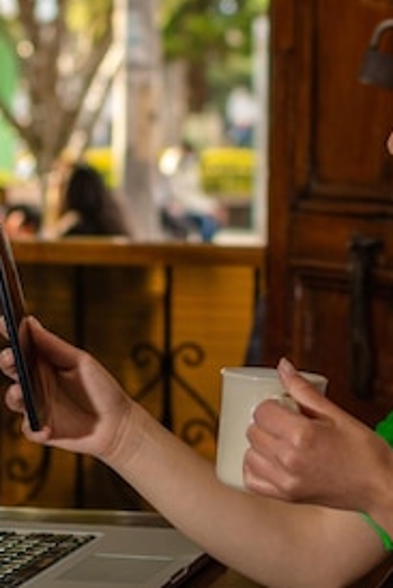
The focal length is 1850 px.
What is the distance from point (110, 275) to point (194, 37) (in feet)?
47.6

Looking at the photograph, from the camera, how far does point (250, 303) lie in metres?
5.75

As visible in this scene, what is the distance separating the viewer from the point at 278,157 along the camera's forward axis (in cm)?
394

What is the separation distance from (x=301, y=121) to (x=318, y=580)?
6.78 ft

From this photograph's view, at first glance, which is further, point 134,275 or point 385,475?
point 134,275

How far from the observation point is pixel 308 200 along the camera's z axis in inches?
152

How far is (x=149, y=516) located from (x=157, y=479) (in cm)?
44

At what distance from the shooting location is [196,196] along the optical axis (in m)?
19.8

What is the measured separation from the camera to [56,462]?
232 inches

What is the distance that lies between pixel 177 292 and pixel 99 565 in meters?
3.88

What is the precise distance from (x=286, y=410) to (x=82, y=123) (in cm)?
1324

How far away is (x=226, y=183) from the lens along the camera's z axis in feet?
69.4

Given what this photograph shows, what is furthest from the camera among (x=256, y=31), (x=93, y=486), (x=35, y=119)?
(x=256, y=31)

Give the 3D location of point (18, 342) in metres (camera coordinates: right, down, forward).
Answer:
(-0.17, 0.05, 1.76)

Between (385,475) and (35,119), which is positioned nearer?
(385,475)

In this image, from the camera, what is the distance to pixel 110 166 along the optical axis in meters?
18.9

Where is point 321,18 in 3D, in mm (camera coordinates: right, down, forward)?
(258, -572, 3811)

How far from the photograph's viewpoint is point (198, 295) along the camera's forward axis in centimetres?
584

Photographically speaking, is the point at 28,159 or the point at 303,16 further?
the point at 28,159

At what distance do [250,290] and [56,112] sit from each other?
7.98 m

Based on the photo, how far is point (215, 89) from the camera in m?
23.2

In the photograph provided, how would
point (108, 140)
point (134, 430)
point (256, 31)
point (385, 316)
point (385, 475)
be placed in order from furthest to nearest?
1. point (108, 140)
2. point (256, 31)
3. point (385, 316)
4. point (134, 430)
5. point (385, 475)

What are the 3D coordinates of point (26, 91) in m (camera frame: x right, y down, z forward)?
(-1.27, -1.52, 13.84)
